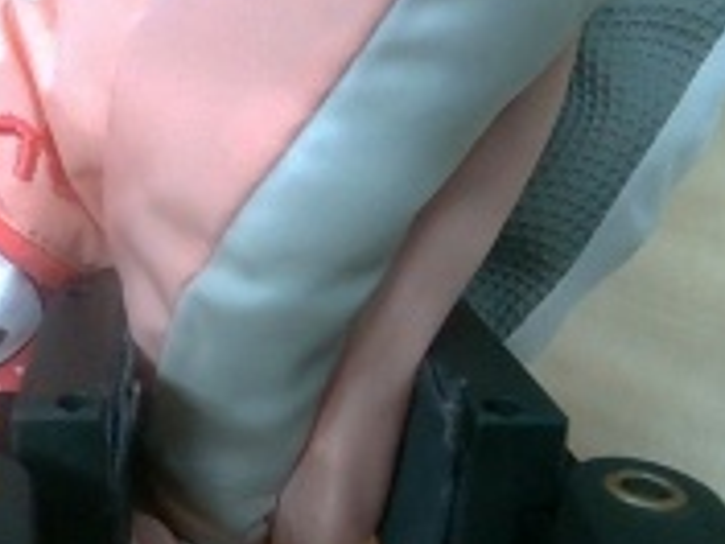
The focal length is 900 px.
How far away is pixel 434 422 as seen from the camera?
0.267 ft

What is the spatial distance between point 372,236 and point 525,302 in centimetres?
4.5

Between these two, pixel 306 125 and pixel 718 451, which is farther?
pixel 718 451

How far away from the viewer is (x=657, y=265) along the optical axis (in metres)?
0.219

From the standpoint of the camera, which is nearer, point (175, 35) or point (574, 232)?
point (175, 35)

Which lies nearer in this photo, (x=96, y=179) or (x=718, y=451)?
(x=96, y=179)

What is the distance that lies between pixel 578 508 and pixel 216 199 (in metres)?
0.037

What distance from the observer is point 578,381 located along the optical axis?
0.206 m

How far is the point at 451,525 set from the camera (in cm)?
7.9

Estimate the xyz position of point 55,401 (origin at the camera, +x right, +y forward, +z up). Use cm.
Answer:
(-2.5, 7.1, -1.1)

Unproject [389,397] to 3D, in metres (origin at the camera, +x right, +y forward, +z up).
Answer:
(0.002, 0.085, -0.012)

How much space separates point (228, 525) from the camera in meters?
0.086

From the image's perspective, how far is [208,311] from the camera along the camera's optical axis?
7.4 cm

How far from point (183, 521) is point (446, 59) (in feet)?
0.164

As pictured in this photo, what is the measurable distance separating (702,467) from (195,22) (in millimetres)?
160

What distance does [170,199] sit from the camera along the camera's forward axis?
7.5cm

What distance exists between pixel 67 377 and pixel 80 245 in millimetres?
23

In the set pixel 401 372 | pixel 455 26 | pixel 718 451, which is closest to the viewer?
pixel 455 26

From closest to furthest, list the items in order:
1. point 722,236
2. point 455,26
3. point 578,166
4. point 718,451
point 455,26
point 578,166
point 718,451
point 722,236

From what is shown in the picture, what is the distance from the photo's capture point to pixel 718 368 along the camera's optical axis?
0.676ft

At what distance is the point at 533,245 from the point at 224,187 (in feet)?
0.169

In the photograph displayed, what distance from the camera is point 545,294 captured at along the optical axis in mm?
113

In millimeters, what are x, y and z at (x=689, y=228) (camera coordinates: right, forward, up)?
(71, 223, 9)
